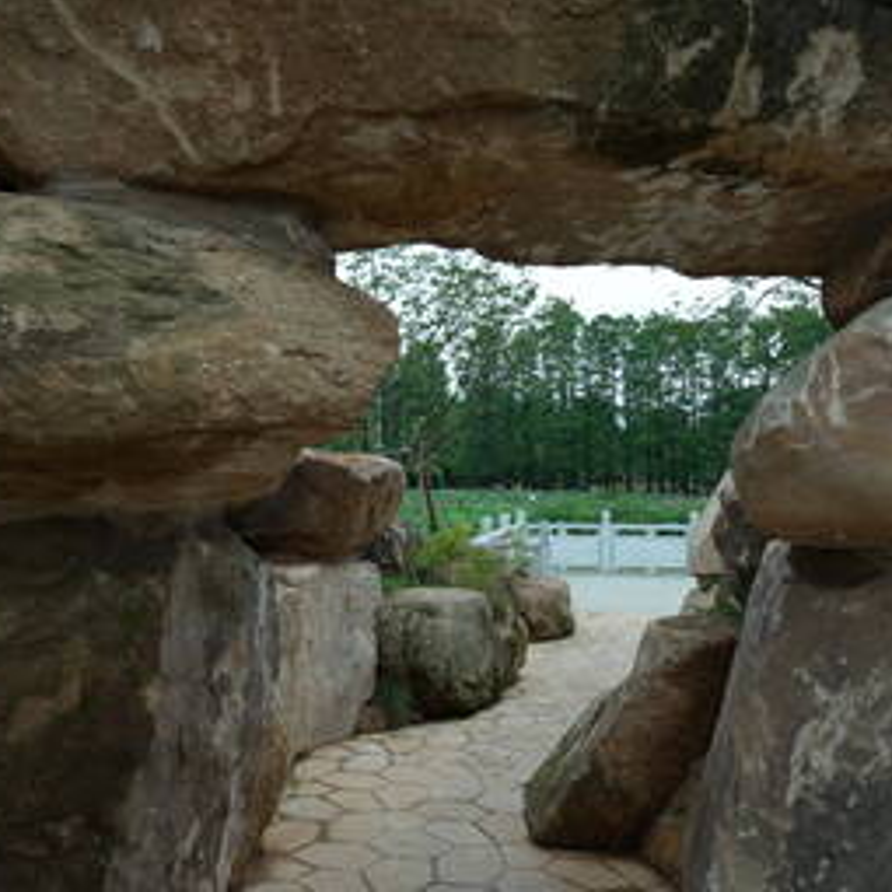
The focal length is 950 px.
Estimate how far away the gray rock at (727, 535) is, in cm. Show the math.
Edge pixels: (734, 482), (689, 574)
True size ≈ 26.7 cm
Size in the image = √((734 − 689)² + (574 − 482)²) = 102 px
Depth = focal length × true size / size in the image = 950 × 26.7 / 102 = 248.7 cm
